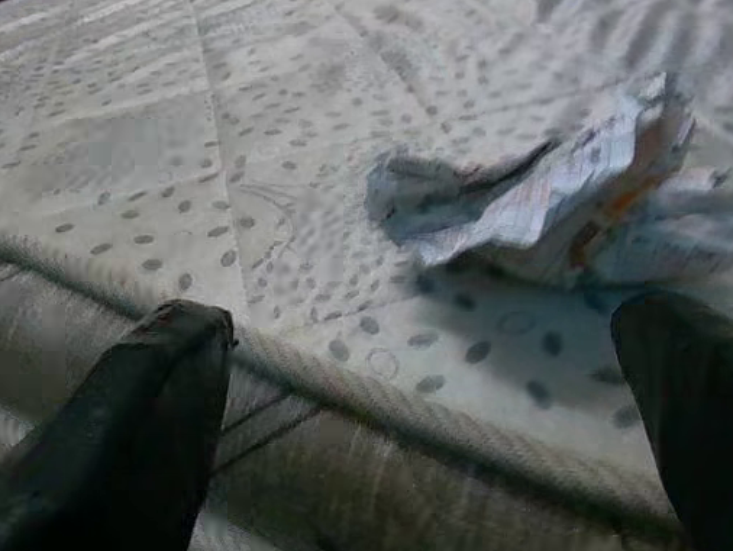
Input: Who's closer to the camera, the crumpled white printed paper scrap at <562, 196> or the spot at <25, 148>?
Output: the crumpled white printed paper scrap at <562, 196>
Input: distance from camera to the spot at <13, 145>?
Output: 30.5 cm
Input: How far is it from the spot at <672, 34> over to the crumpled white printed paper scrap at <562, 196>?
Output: 25.3 cm
